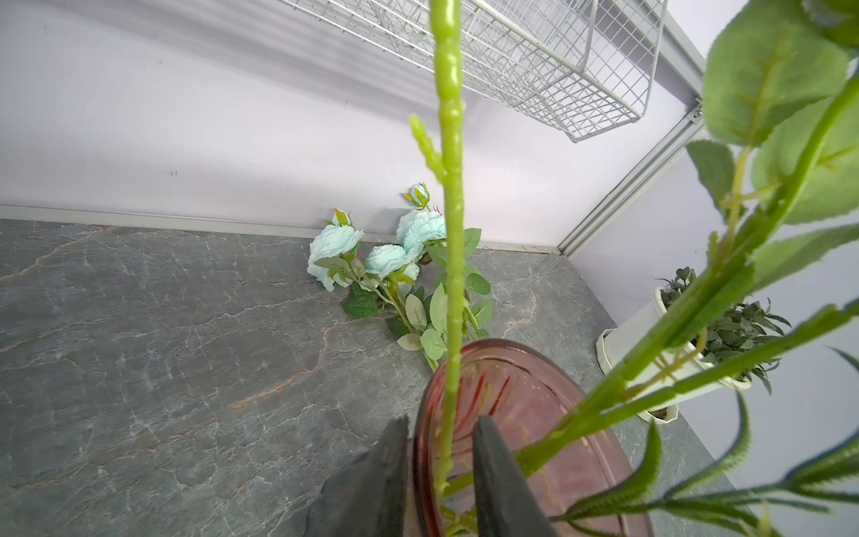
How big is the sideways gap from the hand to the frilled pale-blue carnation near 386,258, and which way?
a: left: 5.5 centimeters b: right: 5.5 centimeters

a

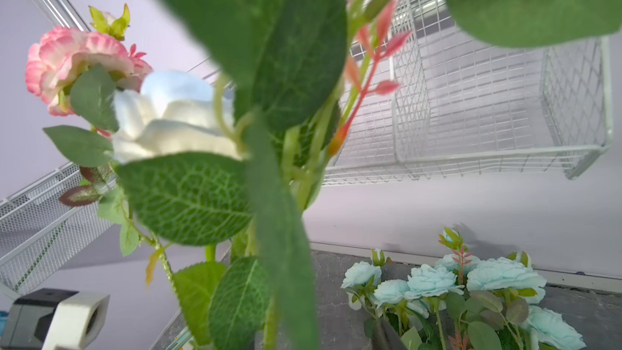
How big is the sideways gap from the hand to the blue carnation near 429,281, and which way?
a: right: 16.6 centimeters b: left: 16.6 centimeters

a

